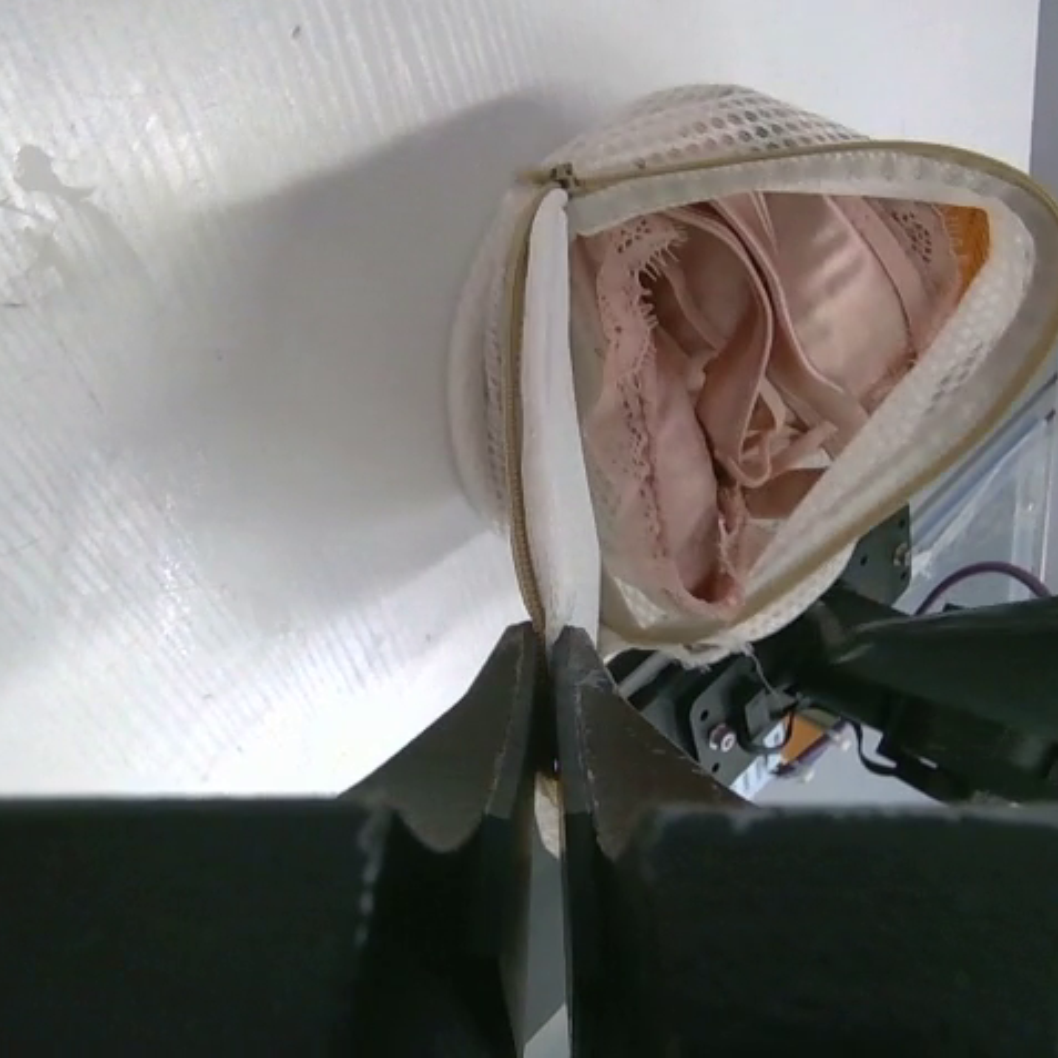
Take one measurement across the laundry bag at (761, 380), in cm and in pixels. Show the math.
Physical size ≈ 12.2 cm
Endpoints: (547, 160), (890, 513)
Apparent size = √((890 − 547)² + (513 − 160)²) = 492 px
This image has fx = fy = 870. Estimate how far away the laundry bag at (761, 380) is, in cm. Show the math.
Depth = focal length × physical size / apparent size = 870 × 12.2 / 492 = 21.6 cm
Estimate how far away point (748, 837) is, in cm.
3.3
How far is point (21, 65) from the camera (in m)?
0.185
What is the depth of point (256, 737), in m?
0.276
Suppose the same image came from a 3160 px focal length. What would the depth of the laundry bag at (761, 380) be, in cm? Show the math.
Depth = focal length × physical size / apparent size = 3160 × 12.2 / 492 = 78.4 cm
